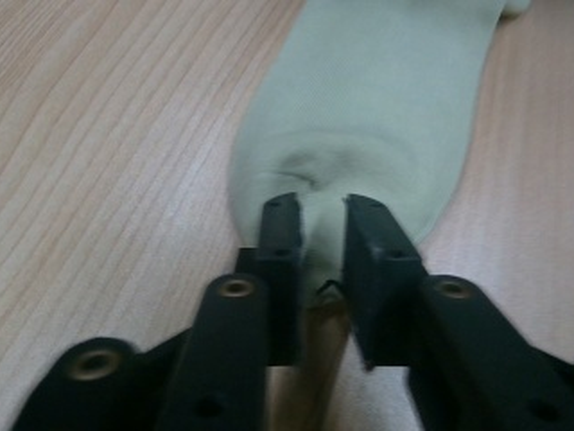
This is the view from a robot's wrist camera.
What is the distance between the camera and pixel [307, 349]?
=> 103 millimeters or so.
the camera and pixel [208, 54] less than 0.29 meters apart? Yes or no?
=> Yes.
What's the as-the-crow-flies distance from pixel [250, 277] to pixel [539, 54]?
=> roughly 160 millimeters
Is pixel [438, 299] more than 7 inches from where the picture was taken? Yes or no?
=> No.
